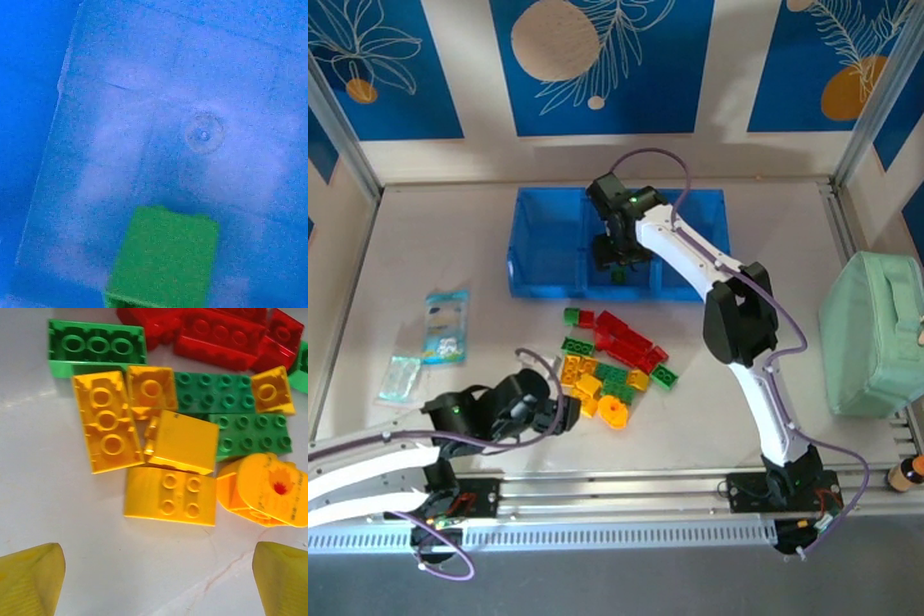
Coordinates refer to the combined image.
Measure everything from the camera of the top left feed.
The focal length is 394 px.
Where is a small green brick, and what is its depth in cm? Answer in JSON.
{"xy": [164, 278], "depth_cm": 13.3}
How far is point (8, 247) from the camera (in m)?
0.158
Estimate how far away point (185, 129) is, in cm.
16.2
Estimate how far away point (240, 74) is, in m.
0.159
